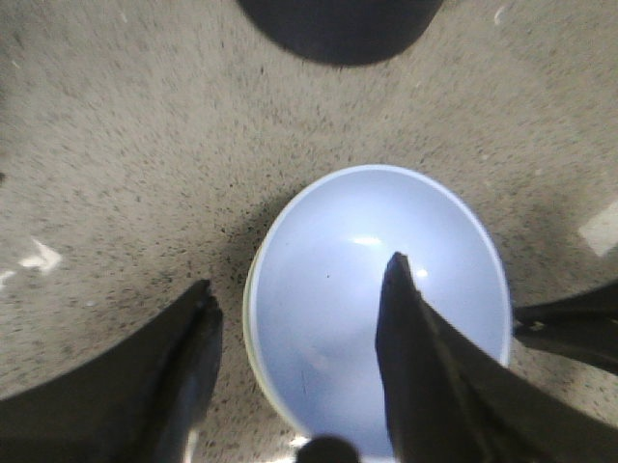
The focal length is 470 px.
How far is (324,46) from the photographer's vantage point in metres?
0.312

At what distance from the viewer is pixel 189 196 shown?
0.940 ft

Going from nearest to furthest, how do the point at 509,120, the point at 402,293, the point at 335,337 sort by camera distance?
1. the point at 402,293
2. the point at 335,337
3. the point at 509,120

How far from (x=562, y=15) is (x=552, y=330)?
0.285 meters

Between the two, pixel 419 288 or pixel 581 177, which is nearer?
pixel 419 288

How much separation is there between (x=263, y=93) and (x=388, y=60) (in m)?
0.097

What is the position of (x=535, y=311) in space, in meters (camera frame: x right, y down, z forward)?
(0.111, 0.050, 0.234)

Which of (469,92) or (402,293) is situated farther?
(469,92)

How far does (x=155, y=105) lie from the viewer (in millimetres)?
302

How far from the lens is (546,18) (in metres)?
0.386

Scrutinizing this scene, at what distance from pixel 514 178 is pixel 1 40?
0.347 m

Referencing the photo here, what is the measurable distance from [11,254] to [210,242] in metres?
0.105

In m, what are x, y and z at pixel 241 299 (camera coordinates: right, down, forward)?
(-0.039, 0.052, 0.273)

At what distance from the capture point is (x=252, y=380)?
25.9 cm

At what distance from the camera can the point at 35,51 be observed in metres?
0.300

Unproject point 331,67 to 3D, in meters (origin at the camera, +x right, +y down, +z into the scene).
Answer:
(0.015, -0.101, 0.335)

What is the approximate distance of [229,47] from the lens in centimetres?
32.5

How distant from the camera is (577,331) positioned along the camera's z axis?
21.6 centimetres

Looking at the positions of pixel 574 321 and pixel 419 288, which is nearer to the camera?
pixel 574 321

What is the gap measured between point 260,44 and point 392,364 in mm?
271

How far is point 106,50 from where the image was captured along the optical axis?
30.9 cm

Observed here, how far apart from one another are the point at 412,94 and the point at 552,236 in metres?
0.136

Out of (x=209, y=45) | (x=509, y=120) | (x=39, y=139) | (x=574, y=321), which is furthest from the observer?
(x=509, y=120)
